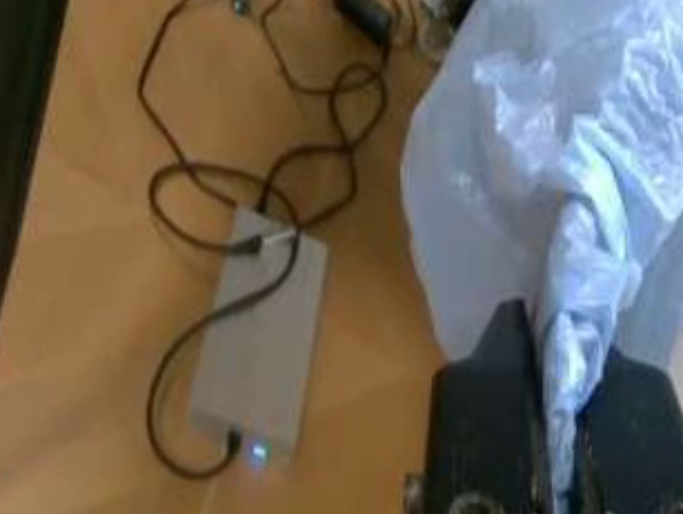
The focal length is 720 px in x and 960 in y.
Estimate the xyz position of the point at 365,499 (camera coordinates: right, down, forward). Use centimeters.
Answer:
(3.5, 24.9, 98.5)

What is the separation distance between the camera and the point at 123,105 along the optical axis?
45.20 inches

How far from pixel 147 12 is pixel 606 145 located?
1219 mm

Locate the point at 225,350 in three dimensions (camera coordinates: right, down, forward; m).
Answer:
(-0.144, 0.093, 0.976)

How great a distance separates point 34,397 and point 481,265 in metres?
0.891

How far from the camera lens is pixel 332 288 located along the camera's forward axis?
1124mm

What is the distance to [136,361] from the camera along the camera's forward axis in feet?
3.206

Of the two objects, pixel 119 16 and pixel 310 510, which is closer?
pixel 310 510

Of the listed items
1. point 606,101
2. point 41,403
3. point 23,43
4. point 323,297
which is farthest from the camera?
point 323,297

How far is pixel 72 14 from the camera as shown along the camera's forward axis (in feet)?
3.900

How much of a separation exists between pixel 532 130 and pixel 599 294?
0.078 ft

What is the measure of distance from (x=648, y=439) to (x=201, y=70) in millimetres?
1187

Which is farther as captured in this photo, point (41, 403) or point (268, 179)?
point (268, 179)

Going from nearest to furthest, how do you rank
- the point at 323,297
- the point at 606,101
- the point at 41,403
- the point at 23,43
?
the point at 606,101 → the point at 23,43 → the point at 41,403 → the point at 323,297

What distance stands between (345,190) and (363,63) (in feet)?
0.788

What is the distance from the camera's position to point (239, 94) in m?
1.232

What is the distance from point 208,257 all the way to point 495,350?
991 mm

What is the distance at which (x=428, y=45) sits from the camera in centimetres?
142.4

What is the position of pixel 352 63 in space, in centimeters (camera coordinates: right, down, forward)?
(2.8, -26.0, 135.7)

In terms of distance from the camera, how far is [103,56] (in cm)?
117.7

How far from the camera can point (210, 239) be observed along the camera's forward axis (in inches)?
43.01

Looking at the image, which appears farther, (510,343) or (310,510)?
(310,510)

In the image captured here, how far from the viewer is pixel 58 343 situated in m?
0.957
